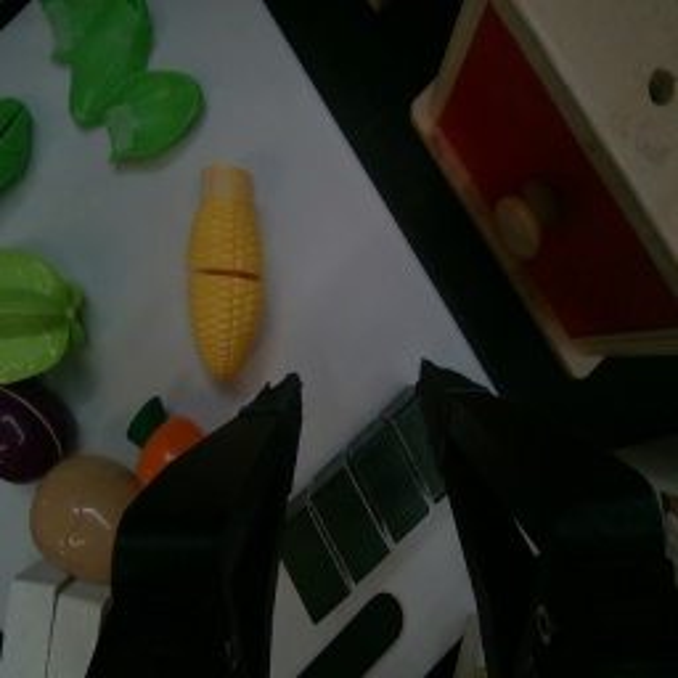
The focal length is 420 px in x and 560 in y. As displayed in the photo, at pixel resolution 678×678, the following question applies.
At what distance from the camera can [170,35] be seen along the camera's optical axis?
0.794 ft

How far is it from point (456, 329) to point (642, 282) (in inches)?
3.63

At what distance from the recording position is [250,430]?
103 millimetres

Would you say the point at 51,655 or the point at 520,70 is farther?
the point at 51,655

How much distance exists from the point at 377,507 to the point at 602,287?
0.124 meters

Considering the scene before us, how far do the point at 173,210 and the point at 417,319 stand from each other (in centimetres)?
14.5

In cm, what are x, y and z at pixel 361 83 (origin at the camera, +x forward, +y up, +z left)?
(24.1, 11.1, -1.2)

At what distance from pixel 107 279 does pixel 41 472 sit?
82 millimetres

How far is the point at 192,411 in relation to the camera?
22.9cm

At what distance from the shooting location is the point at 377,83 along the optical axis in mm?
241

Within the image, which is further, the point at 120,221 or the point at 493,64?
the point at 120,221

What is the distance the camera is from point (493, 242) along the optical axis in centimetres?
23.3

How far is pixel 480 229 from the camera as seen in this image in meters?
0.235

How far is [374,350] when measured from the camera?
231mm

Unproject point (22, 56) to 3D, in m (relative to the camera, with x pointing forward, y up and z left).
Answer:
(0.241, 0.123, 0.187)

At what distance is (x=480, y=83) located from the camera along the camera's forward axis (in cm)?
18.0

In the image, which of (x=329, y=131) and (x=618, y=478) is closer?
(x=618, y=478)

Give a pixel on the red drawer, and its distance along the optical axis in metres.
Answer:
(570, 202), 0.169 metres
